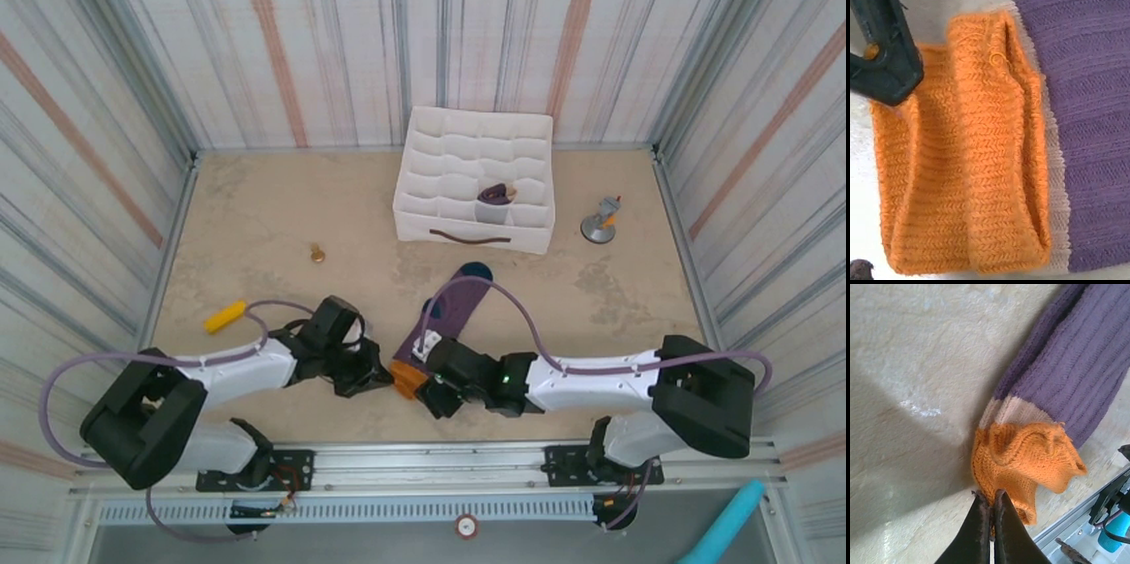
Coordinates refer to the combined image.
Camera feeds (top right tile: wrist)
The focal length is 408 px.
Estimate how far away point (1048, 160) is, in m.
0.13
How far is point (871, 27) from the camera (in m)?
0.11
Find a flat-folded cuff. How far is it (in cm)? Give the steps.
Location: (962, 160)
Opposite edges: (952, 19), (968, 270)
Size in the image = √((968 - 952)² + (270 - 19)²) = 252 px
Real size ≈ 7.7 cm
Depth = focal length × real size / size in the image = 408 × 7.7 / 252 = 12.5 cm
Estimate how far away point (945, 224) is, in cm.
12.4
